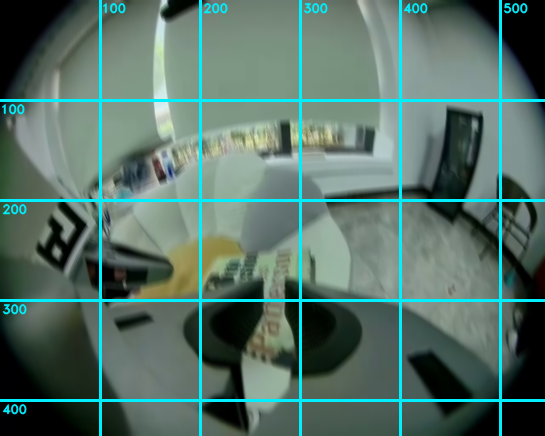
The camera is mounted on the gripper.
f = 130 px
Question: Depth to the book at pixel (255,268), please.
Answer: 229 mm

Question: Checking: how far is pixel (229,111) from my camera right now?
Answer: 704 mm

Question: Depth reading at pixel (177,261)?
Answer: 363 mm

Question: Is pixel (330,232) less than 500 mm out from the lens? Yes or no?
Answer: yes

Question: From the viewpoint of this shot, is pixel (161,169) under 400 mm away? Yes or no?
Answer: no

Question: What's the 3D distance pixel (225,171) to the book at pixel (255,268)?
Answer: 412 mm

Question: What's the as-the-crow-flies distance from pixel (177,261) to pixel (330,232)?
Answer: 470 mm

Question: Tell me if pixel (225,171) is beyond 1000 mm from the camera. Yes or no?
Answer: no

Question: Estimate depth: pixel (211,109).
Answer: 672 mm

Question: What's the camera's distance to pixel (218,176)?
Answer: 493 mm

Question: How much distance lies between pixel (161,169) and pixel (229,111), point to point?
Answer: 633 mm

